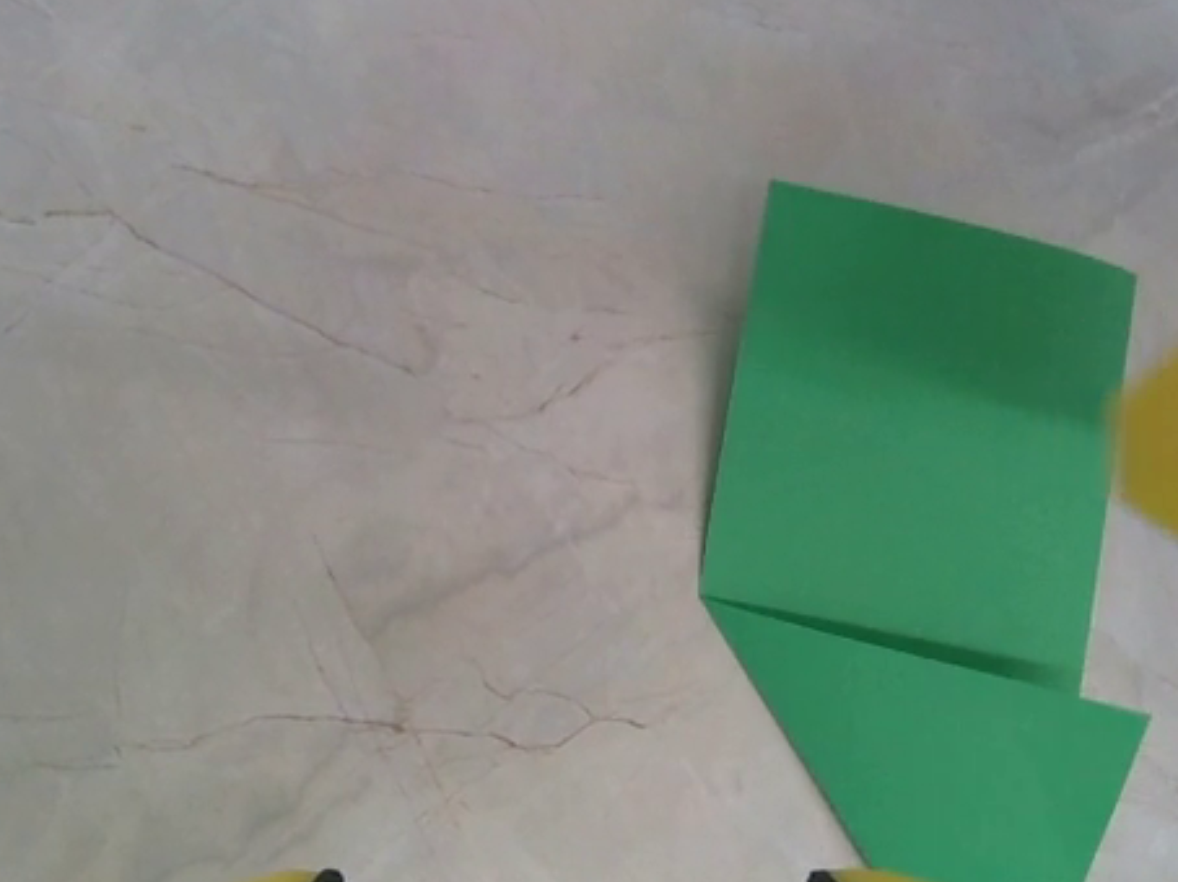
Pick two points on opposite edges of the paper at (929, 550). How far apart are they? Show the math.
Physical size ≈ 9.0 cm
Edge pixels: (712, 510), (1094, 582)
Size in the image = √((1094 - 712)² + (582 - 510)²) = 389 px
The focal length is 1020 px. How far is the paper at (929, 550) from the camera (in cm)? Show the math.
Distance = focal length × physical size / size in the image = 1020 × 9.0 / 389 = 23.6 cm
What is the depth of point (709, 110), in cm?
24.6
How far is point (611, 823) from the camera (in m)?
0.201
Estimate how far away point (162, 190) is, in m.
0.181
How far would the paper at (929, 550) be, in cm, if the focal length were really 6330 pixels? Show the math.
Distance = focal length × physical size / size in the image = 6330 × 9.0 / 389 = 146.5 cm
